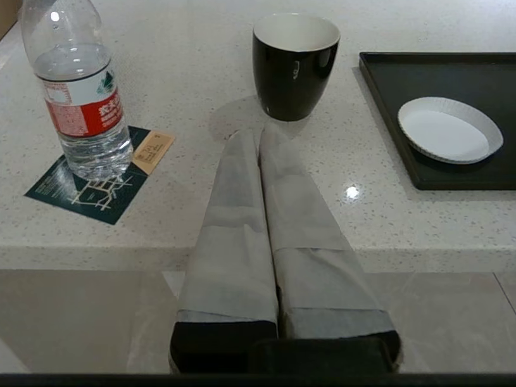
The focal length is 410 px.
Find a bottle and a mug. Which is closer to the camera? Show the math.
Bottle: pixel (68, 53), depth ≈ 31.4 cm
Mug: pixel (295, 37), depth ≈ 47.9 cm
Compare the depths: 31.4 < 47.9
Closer to the camera: bottle
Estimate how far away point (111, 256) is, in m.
0.36
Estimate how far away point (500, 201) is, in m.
0.39
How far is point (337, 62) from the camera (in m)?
0.59
